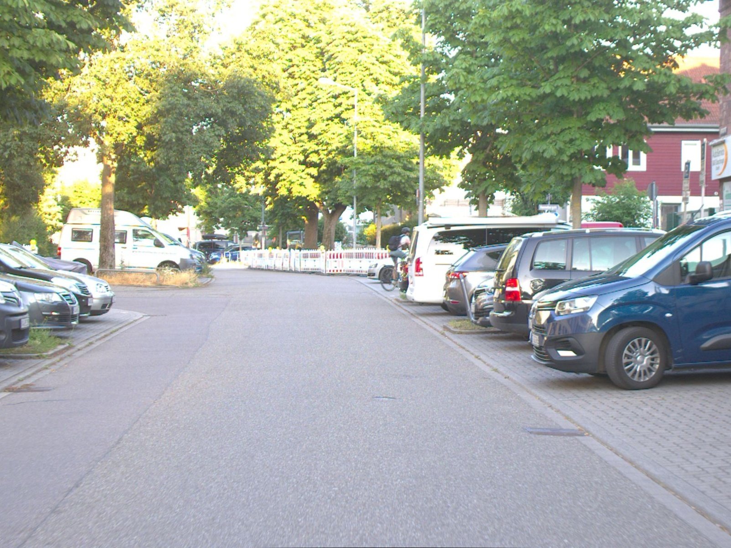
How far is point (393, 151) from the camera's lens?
69829mm

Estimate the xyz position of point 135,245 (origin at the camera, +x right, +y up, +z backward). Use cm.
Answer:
(-802, 100, -5457)

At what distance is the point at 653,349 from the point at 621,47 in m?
10.4

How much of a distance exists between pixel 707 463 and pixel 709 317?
15.7 ft

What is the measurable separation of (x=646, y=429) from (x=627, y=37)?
12.6 meters

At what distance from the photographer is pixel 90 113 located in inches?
1866

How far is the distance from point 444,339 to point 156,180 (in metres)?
40.4

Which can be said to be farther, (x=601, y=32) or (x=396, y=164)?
(x=396, y=164)

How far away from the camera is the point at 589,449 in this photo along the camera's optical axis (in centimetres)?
1228

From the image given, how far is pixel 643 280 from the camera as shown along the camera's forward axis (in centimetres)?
1604

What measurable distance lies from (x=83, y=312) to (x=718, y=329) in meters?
11.3

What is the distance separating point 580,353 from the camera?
15932mm

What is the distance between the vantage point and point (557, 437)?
1291 centimetres

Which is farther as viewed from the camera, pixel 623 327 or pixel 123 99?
pixel 123 99

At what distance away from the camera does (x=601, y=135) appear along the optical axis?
84.7 feet

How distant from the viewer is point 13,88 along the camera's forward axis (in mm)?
20296

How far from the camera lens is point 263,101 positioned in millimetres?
49375

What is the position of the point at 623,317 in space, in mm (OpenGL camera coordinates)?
(2602, -430, -15740)

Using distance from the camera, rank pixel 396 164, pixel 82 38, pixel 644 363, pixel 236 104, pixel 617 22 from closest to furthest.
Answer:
pixel 644 363 < pixel 82 38 < pixel 617 22 < pixel 236 104 < pixel 396 164

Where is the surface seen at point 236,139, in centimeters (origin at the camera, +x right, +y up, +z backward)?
(-453, 467, -5493)

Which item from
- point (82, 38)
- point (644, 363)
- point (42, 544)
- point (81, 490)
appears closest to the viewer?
point (42, 544)

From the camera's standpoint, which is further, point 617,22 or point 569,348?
point 617,22

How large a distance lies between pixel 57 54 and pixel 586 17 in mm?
8846
